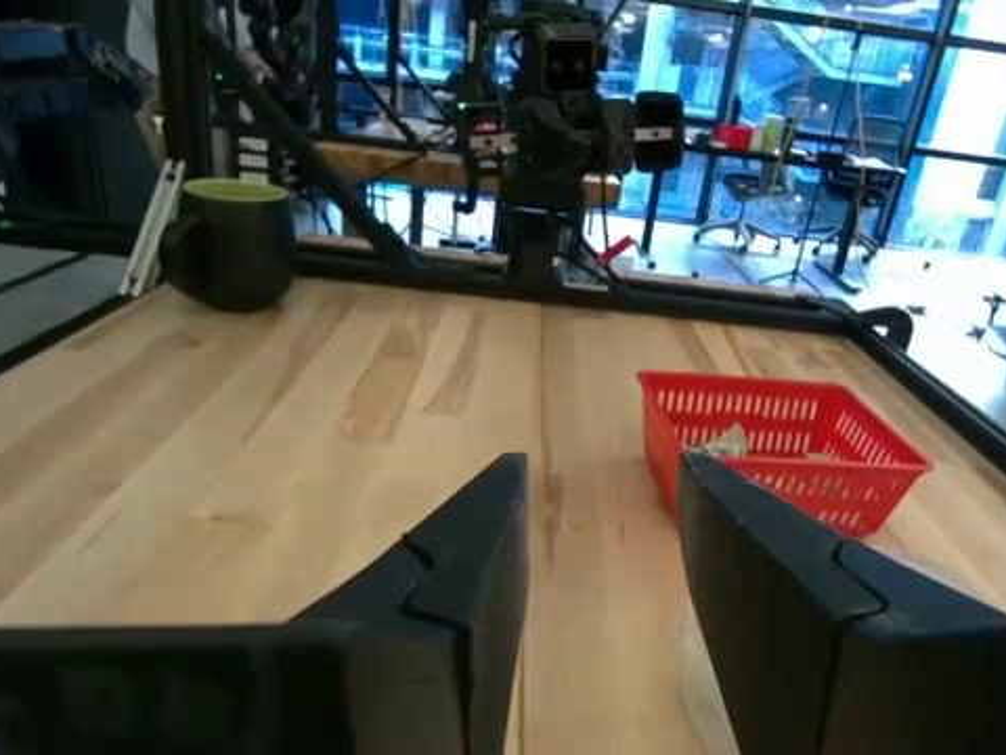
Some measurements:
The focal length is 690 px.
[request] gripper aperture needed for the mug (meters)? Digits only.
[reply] 0.105
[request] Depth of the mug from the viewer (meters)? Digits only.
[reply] 0.571
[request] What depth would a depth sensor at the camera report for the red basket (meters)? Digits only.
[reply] 0.382
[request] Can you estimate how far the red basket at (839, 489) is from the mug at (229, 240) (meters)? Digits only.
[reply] 0.502
